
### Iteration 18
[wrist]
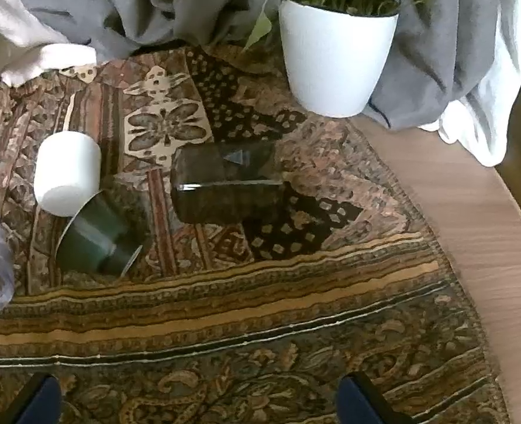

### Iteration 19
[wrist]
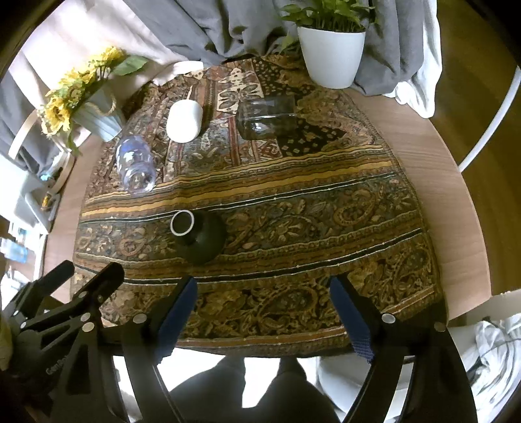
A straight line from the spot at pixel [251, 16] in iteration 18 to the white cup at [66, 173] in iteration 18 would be 0.352 m long.
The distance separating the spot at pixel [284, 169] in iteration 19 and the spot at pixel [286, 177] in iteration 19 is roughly 0.014 m.
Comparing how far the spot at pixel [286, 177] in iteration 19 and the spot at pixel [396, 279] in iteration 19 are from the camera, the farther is the spot at pixel [286, 177] in iteration 19.
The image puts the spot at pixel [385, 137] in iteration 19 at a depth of 0.286 m.
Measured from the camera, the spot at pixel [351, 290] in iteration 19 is 0.091 m away.
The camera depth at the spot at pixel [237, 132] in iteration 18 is 0.421 m.
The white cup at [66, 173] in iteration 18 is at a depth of 0.295 m.
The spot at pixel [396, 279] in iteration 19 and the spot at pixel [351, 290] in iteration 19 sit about 0.167 m from each other.
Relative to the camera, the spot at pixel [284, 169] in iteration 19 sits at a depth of 0.284 m.
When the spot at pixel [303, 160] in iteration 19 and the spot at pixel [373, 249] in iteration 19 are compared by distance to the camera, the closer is the spot at pixel [373, 249] in iteration 19.
